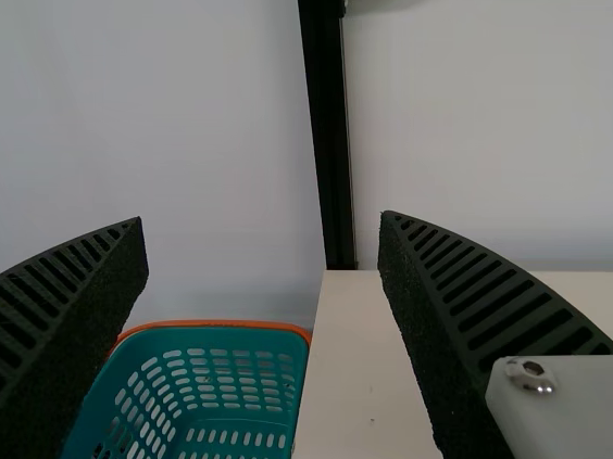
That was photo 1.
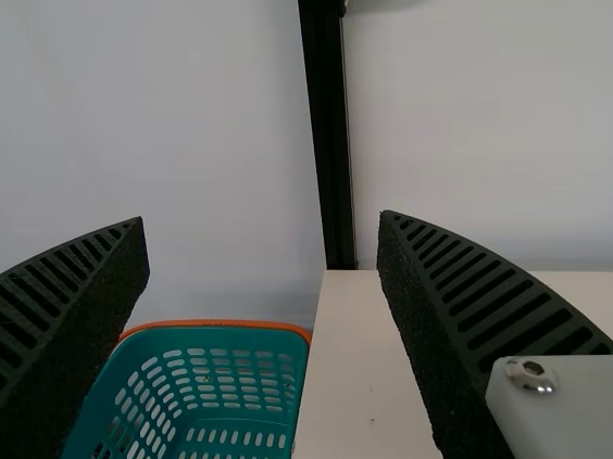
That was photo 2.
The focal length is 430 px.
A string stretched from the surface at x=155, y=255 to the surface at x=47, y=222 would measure 190 millimeters.
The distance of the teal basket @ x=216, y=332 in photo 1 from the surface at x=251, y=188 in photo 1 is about 206 millimeters.
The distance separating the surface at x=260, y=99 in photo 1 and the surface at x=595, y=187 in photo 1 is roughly 438 millimeters.
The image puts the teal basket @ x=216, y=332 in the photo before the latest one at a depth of 587 millimeters.
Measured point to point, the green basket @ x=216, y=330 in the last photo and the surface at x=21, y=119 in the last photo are 410 millimeters apart.
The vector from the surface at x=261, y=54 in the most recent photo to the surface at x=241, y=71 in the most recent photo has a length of 32 millimeters.
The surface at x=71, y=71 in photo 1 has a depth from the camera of 534 millimeters.
